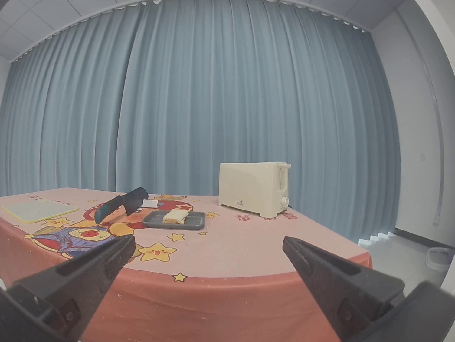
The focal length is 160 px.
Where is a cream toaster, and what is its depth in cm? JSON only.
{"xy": [253, 188], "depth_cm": 46.2}
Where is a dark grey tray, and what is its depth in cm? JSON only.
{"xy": [152, 221], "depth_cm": 37.6}
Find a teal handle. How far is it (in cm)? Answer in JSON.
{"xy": [117, 205], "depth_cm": 36.6}
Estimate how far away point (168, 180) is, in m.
1.263
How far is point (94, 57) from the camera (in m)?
1.286
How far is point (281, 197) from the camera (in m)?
0.446
